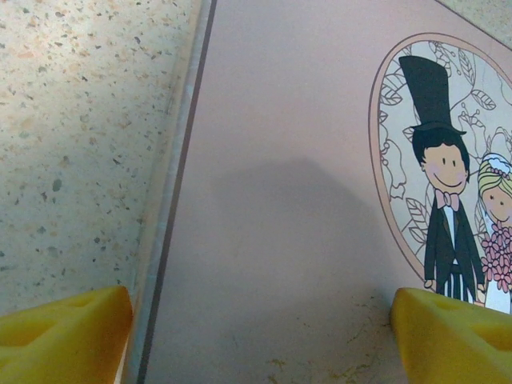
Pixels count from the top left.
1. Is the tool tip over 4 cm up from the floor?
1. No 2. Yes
2.
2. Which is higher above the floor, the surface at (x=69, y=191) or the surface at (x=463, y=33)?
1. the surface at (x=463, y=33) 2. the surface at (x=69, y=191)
1.
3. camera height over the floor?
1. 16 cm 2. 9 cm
1.
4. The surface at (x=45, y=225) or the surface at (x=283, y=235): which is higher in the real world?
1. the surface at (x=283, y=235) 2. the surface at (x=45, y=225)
1.
